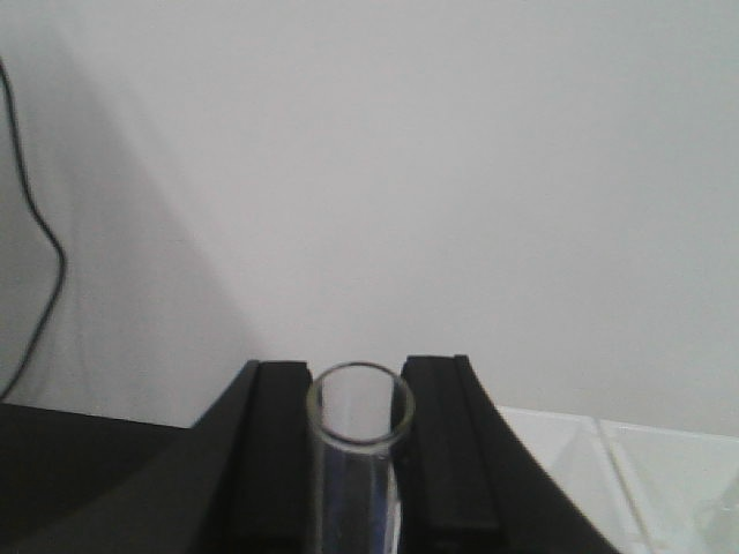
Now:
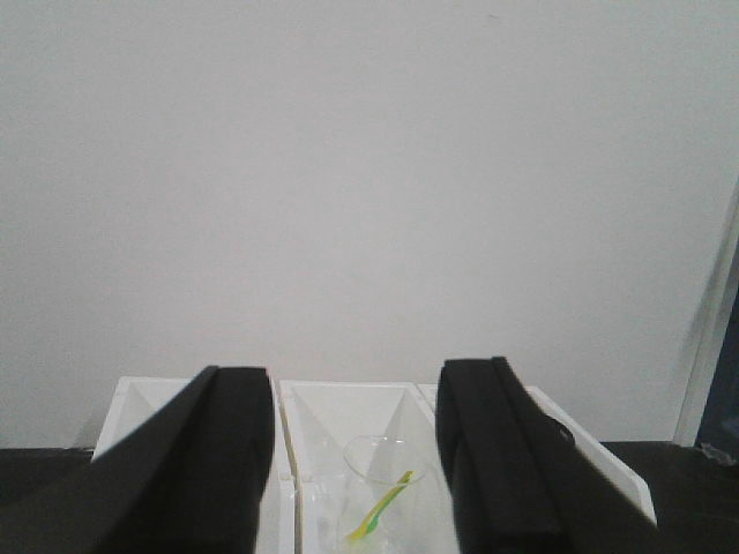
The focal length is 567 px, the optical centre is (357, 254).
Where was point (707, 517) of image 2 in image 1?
out of view
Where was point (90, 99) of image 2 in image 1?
[406, 132]
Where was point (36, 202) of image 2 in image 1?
[355, 228]
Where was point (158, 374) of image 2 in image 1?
hidden
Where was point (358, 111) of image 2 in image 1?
[689, 121]
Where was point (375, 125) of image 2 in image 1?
[711, 135]
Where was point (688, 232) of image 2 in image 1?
out of view
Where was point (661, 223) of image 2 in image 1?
out of view
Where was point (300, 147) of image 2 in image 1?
[617, 165]
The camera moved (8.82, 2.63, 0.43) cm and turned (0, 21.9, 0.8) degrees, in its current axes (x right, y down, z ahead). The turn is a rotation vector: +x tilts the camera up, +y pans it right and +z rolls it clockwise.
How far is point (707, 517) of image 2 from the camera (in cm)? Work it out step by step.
In image 1: out of view, so can't triangulate
Depth ≈ 67.4 cm
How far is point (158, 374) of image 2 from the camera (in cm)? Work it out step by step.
In image 1: hidden, so can't triangulate
Depth ≈ 65.4 cm
